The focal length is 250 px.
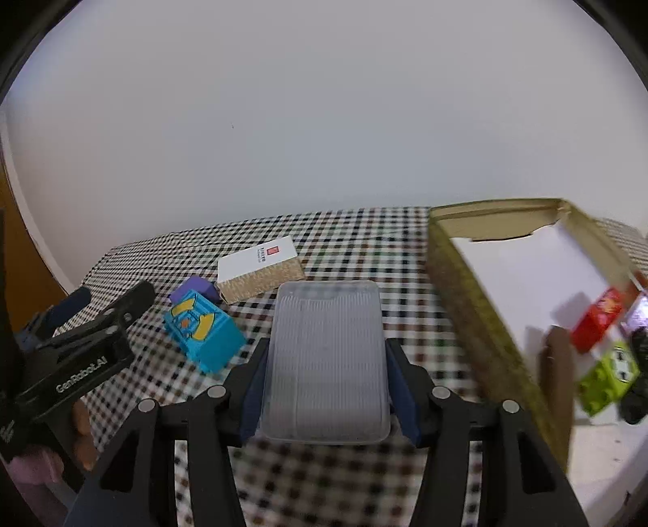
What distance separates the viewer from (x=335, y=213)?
1.138 feet

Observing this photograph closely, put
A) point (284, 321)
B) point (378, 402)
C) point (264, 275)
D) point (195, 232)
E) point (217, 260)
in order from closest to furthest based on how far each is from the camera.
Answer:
1. point (378, 402)
2. point (284, 321)
3. point (264, 275)
4. point (217, 260)
5. point (195, 232)

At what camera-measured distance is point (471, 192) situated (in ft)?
1.021

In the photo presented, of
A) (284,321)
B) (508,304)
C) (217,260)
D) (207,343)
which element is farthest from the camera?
(217,260)

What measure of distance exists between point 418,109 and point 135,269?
532 millimetres

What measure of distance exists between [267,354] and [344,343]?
38 mm

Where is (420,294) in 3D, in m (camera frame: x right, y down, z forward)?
(0.083, 0.015, 0.211)

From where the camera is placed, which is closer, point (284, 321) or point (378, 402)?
point (378, 402)

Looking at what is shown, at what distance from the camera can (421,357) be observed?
6.60 inches

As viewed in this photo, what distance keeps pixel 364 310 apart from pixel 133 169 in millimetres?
617

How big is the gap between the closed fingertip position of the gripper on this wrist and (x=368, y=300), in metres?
0.032

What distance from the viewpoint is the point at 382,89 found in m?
0.247

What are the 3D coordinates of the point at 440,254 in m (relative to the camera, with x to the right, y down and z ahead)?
(0.085, -0.017, 0.174)

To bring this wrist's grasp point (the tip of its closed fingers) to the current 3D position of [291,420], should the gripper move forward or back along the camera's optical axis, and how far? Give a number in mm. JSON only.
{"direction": "back", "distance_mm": 34}

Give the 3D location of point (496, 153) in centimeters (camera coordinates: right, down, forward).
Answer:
(23.8, -17.5, 25.7)

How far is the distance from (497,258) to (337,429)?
0.202m

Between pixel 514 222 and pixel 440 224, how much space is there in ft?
0.428

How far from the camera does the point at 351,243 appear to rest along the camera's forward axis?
0.288 m

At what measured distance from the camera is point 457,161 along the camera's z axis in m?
0.288

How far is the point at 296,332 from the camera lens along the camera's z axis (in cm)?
12.1

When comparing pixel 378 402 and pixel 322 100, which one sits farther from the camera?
pixel 322 100

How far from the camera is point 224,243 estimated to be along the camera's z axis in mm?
349

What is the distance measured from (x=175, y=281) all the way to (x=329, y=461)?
0.298 metres

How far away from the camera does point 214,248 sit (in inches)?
13.60

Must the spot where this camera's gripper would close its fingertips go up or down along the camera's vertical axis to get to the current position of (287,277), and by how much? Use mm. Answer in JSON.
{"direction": "up", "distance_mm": 37}

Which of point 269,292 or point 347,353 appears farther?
point 269,292

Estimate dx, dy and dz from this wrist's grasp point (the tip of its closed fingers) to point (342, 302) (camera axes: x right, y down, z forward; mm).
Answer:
(7, -23, 2)
